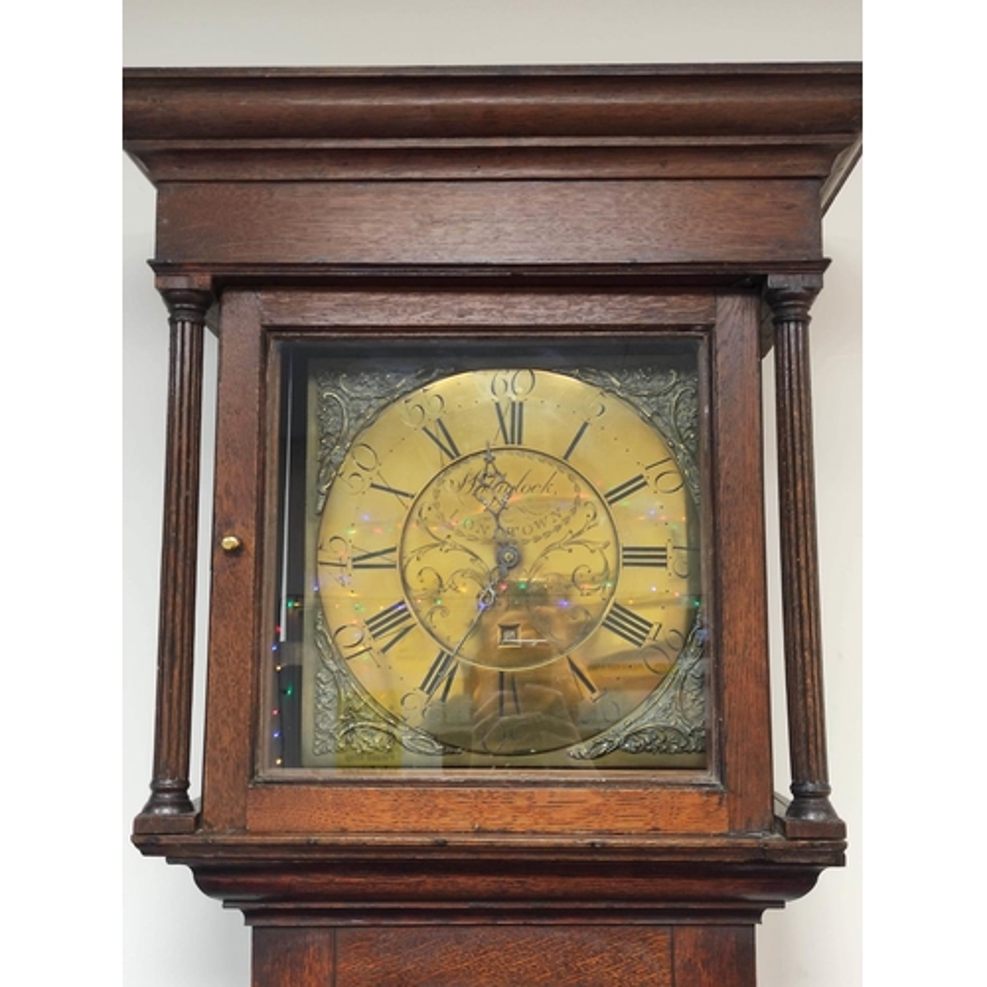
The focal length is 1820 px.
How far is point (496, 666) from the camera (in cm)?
132.5
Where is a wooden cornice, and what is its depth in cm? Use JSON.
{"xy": [496, 123], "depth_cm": 130.3}
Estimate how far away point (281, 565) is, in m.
1.335
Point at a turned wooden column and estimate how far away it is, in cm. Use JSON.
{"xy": [798, 555], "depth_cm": 130.3}
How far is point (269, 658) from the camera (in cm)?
132.2
